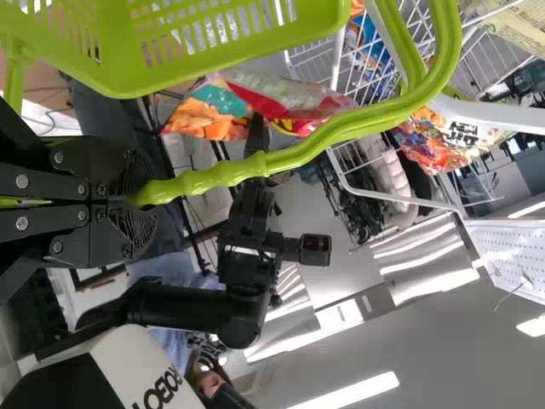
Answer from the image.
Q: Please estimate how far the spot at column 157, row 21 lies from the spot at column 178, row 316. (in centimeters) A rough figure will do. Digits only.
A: 39
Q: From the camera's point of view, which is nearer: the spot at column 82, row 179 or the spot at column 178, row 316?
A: spot at column 82, row 179
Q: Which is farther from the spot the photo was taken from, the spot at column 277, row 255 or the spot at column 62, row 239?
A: spot at column 277, row 255
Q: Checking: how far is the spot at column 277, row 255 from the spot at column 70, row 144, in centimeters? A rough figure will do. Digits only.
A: 32
